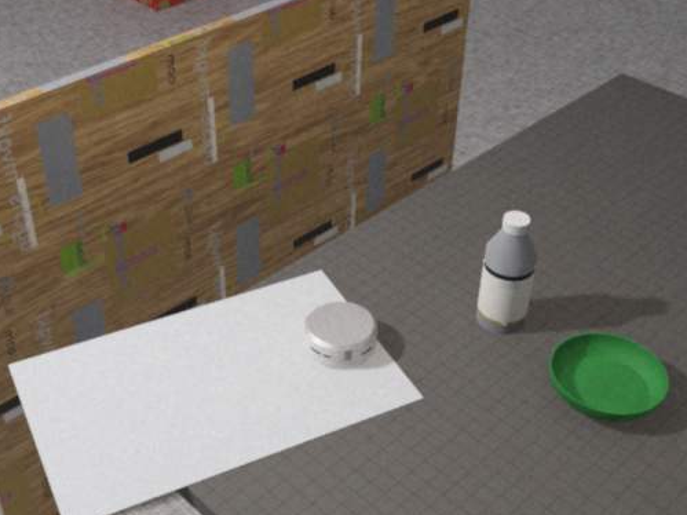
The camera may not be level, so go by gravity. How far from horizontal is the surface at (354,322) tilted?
~0 deg
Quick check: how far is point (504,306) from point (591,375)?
~0.125 metres
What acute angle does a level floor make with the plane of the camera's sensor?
~52 deg
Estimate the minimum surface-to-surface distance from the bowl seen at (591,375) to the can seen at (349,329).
~0.198 metres
